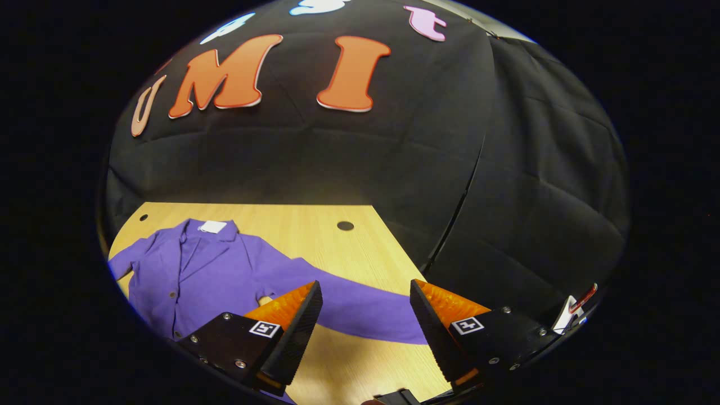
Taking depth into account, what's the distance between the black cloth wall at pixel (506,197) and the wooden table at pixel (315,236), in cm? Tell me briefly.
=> approx 74.0 cm
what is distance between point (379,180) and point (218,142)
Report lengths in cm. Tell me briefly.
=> approx 58.6 cm
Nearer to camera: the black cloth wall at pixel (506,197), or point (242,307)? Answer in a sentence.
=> Point (242,307) is closer.
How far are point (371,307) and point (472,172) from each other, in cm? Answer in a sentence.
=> My estimate is 67.6 cm.
